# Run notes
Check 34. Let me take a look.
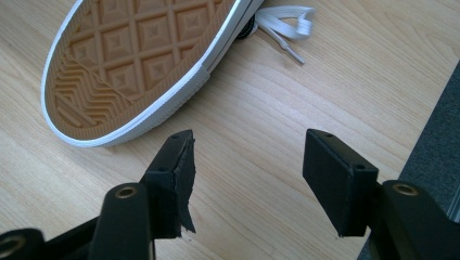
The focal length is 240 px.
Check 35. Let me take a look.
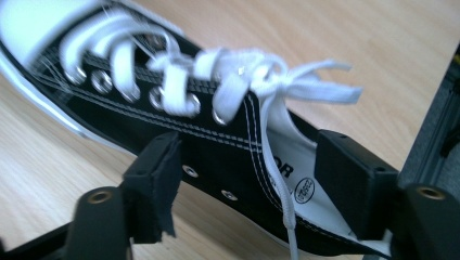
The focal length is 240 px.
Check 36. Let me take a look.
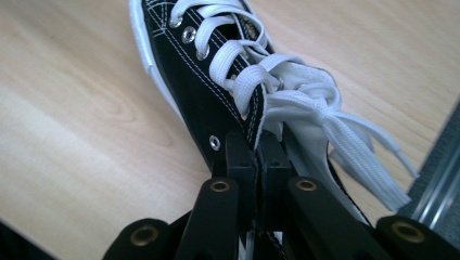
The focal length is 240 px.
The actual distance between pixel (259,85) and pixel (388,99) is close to 16.6 centimetres.
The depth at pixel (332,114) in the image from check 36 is 9.1 centimetres.
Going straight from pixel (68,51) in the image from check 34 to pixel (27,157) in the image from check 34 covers 8.9 centimetres.
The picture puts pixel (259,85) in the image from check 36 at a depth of 9.2 centimetres.
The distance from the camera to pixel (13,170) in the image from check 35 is 14.2 centimetres.
